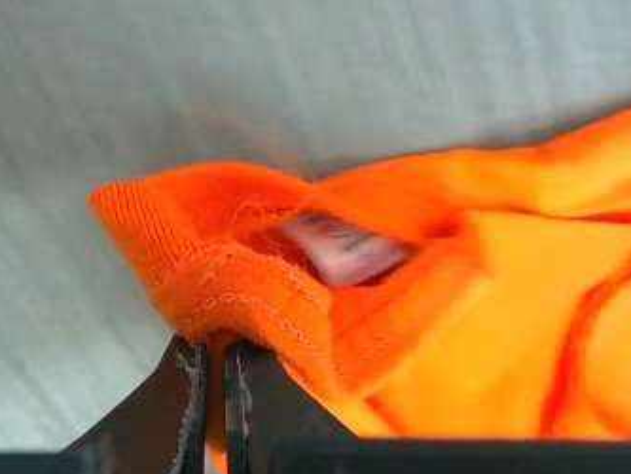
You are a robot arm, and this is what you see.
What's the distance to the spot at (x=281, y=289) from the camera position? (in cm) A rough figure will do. 14 cm.
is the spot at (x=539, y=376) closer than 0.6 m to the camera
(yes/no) Yes.
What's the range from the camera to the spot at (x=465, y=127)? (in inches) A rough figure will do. 9 in.
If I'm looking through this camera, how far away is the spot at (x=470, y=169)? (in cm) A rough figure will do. 23 cm.
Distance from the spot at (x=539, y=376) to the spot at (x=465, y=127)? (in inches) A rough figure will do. 4 in.
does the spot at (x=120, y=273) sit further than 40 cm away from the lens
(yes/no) No.
